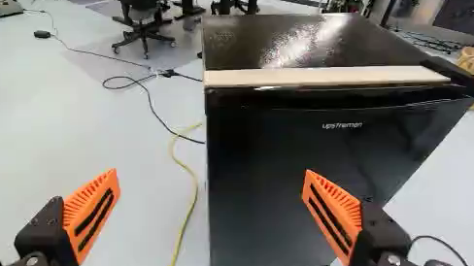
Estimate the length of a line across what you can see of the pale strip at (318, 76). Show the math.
Real size ≈ 41.7 cm
Edge pixels: (203, 79), (439, 74)
Size in the image = √((439 − 203)² + (79 − 74)²) = 236 px
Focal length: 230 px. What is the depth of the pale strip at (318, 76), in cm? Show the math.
Distance = focal length × real size ÷ size in the image = 230 × 41.7 ÷ 236 = 40.6 cm
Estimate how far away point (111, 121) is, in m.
1.511
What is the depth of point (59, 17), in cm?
324.8
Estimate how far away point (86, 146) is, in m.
1.351
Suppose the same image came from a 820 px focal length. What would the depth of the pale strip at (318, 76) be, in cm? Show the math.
Distance = focal length × real size ÷ size in the image = 820 × 41.7 ÷ 236 = 144.9 cm
